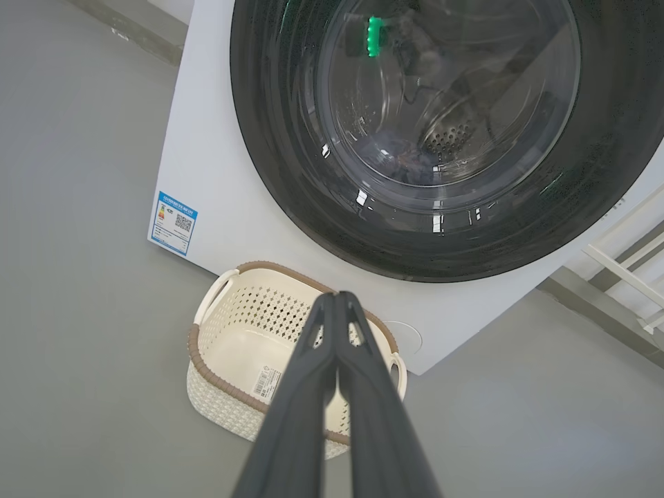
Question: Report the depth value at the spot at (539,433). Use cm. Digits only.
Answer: 73.6

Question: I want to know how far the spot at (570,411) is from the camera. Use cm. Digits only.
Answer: 84.7

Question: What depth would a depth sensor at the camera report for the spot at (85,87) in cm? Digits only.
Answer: 84.5

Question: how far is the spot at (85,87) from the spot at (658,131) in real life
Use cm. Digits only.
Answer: 112.7

